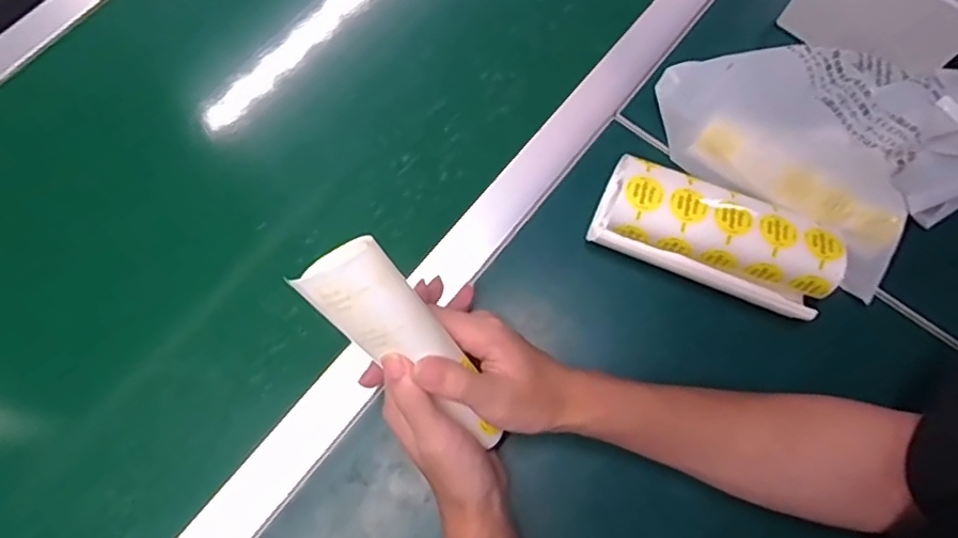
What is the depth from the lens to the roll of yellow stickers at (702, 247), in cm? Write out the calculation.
Edge pixels: (603, 191), (840, 282)
Real size across the line of sight ≈ 18.8 cm
Size in the image = sqrt((840 - 603)^2 + (282 - 191)^2) = 254 px
Focal length ≈ 610 px
Distance from the camera = focal length * real size / size in the image = 610 * 18.8 / 254 = 45.1 cm
